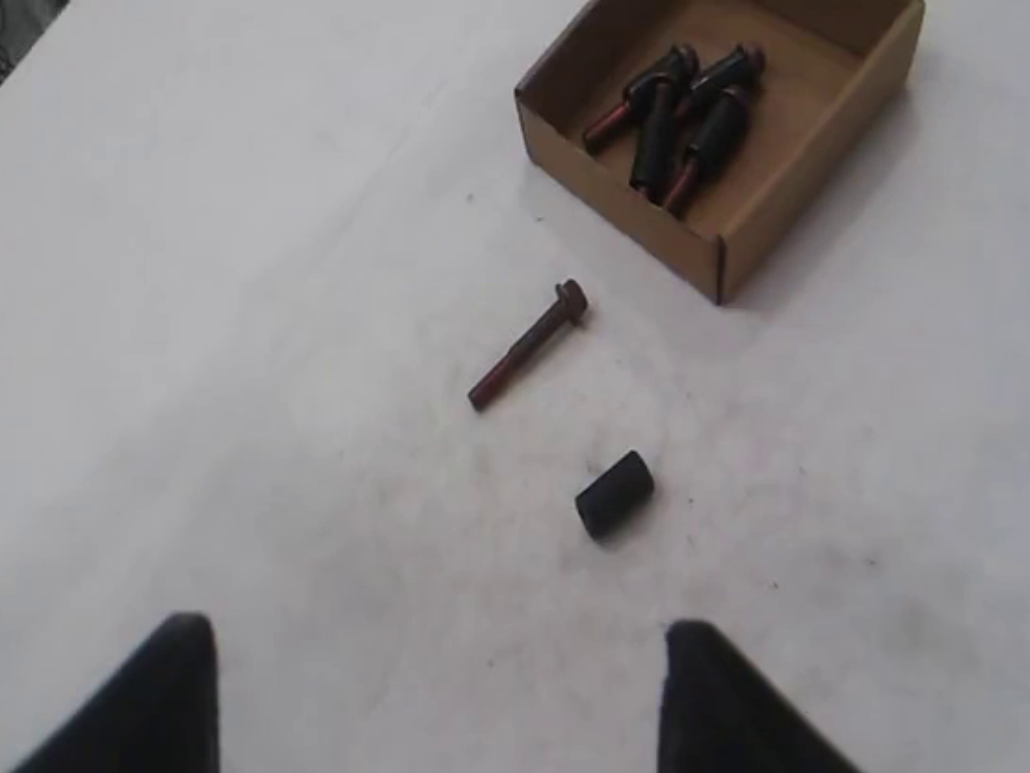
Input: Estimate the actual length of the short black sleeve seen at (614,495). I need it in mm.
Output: Roughly 34 millimetres at its longest.
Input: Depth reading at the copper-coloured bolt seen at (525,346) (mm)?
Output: It's about 426 millimetres away.
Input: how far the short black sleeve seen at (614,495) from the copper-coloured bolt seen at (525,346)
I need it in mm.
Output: That's roughly 86 millimetres.
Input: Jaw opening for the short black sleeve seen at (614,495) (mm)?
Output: Best guess: 19 millimetres.
